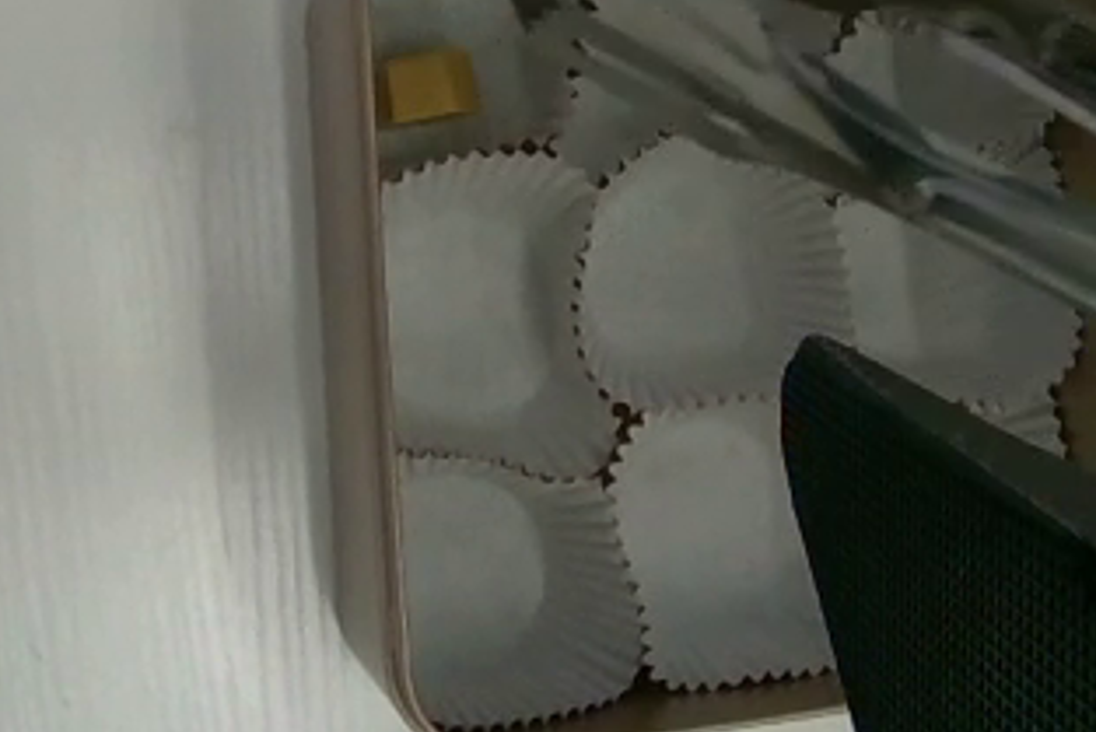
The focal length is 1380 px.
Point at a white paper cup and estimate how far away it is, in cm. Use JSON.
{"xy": [516, 576], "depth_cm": 33.3}
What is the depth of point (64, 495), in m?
0.316
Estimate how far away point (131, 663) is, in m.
0.318
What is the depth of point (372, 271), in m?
0.290
